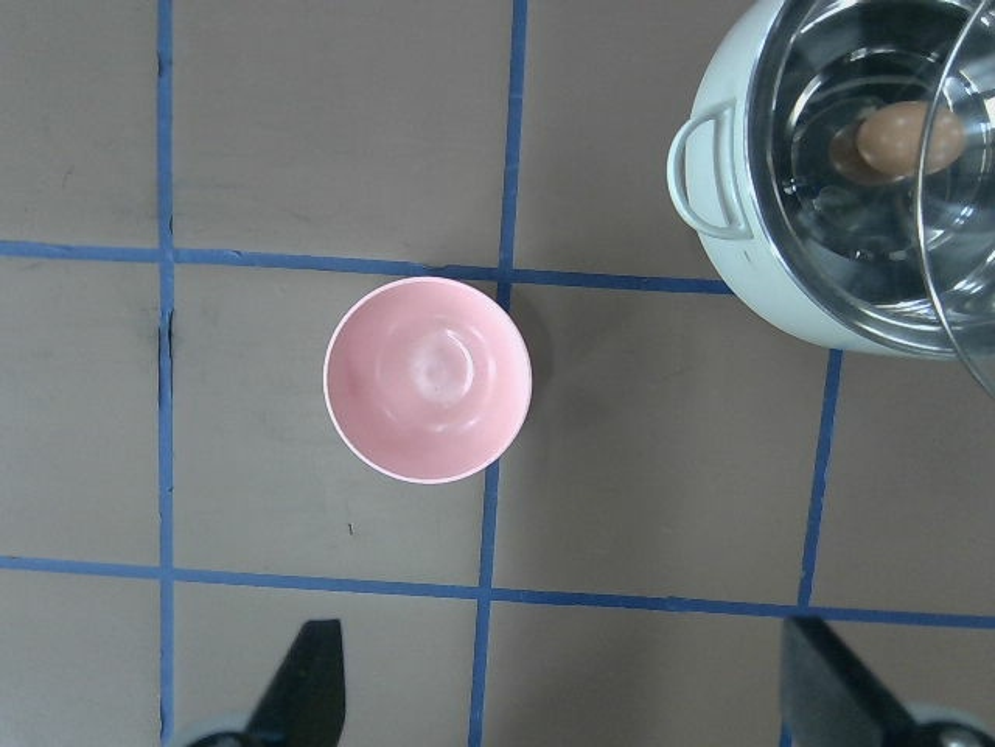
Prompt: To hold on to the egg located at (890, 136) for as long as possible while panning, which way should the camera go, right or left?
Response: right

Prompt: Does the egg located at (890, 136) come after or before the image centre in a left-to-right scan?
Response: after

